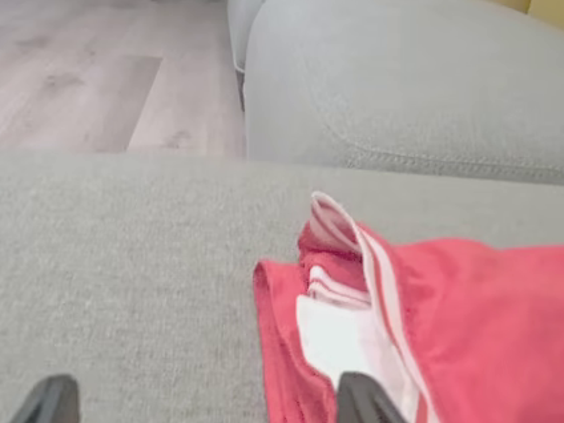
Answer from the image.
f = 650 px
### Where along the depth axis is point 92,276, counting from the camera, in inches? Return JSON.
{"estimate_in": 10.3}

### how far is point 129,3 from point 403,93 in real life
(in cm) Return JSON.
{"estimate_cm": 282.5}

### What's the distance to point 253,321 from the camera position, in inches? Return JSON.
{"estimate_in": 9.6}

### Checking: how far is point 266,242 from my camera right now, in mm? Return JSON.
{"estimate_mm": 304}

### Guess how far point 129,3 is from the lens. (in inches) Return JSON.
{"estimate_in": 128.4}

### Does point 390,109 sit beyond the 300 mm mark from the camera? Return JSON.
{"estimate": true}

